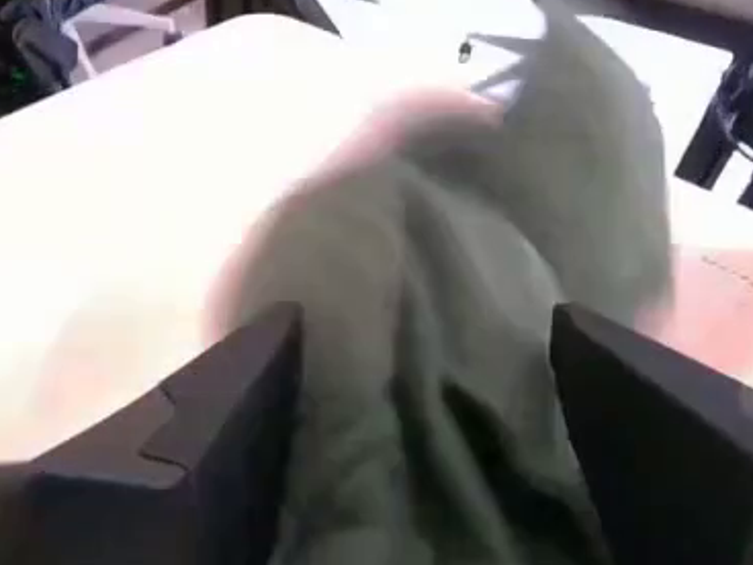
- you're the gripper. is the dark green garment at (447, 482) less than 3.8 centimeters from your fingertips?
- yes
